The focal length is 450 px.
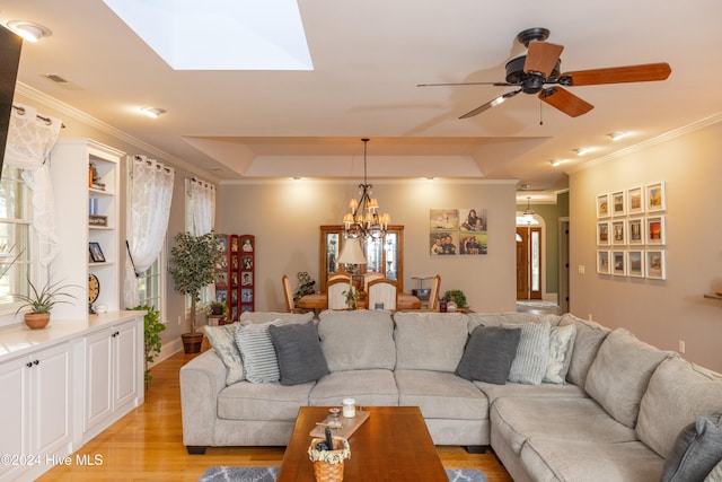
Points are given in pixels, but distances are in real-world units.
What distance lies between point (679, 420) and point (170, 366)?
504 cm

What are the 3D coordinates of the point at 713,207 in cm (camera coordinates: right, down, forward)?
(338, -32, 432)

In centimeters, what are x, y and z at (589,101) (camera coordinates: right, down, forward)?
(188, -115, 370)

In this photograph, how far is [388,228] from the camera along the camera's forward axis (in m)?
7.93

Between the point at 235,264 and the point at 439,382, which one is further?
the point at 235,264

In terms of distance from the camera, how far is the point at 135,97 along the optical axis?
3592 millimetres

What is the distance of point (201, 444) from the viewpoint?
305 centimetres

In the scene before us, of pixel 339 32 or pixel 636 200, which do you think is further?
pixel 636 200

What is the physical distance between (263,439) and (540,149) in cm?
458

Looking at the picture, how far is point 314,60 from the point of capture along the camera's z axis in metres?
2.87

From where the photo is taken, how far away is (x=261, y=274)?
313 inches

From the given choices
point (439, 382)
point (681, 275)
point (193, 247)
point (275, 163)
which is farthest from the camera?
point (275, 163)

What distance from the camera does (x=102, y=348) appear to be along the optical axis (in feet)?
11.4

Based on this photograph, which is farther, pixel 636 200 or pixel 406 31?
pixel 636 200

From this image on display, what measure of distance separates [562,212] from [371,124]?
705cm

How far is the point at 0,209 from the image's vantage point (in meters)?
3.31

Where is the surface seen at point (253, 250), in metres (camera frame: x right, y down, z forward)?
(-1.88, 0.16, 7.88)

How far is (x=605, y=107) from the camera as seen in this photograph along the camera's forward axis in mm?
3896

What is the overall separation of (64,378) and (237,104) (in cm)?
241

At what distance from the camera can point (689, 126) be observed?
4512mm

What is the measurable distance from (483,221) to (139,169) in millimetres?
5529

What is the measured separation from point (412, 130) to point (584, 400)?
290 cm

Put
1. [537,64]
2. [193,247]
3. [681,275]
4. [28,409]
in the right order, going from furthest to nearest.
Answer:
[193,247] > [681,275] > [28,409] > [537,64]
